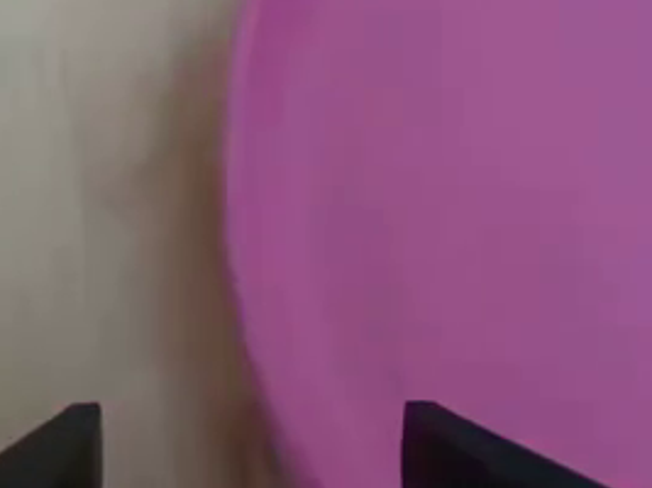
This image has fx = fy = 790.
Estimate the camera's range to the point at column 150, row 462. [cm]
11.9 centimeters

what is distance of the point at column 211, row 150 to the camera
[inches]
5.2 inches

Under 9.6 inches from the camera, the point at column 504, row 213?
yes

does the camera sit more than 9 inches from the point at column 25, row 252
no

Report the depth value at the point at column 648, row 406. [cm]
15.8 centimeters

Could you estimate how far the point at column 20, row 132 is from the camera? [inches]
4.7 inches

